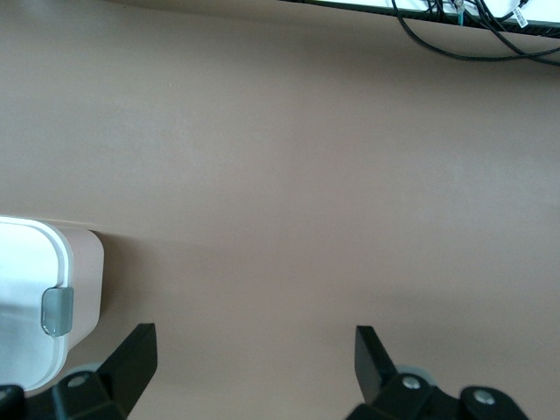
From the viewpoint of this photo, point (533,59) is 0.585 meters away.
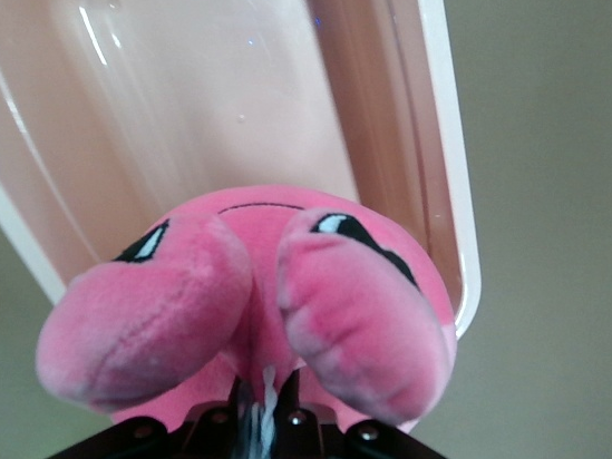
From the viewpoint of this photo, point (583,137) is 0.380 meters away.
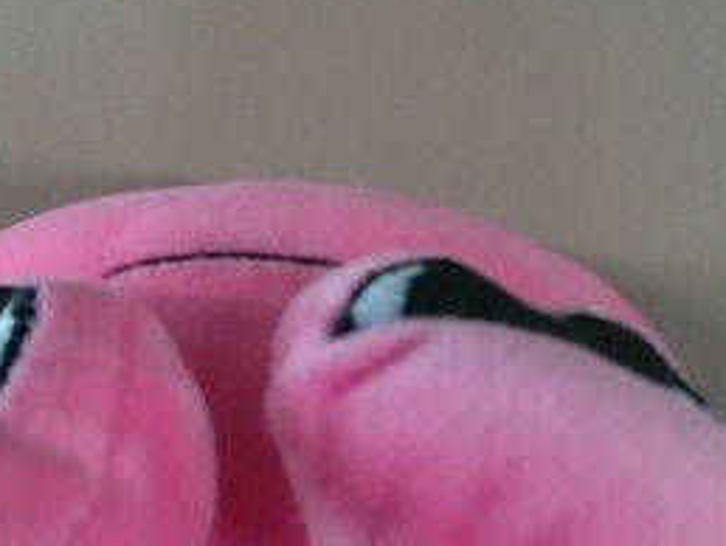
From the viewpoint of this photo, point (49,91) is 0.255 meters away.
